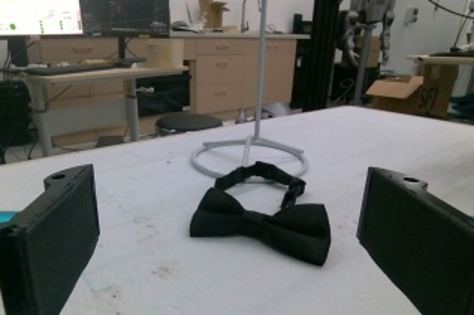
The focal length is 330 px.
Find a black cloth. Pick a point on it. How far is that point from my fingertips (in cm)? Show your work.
Where the fingertips would meet: at (223, 188), depth ~ 11.4 cm
Black cloth: at (293, 230), depth ~ 22.6 cm
Ahead = object depth - fingertip depth = 22.6 - 11.4 = 11.2 cm
Right of the fingertips ~ 5.8 cm
Down from the fingertips ~ 3.7 cm
Total distance = sqrt(ahead**2 + right**2 + down**2) = sqrt(11.2**2 + 5.8**2 + 3.7**2) = 13.1 cm
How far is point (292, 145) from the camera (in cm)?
45.2
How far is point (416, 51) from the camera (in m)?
3.644
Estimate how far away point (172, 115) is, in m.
1.624
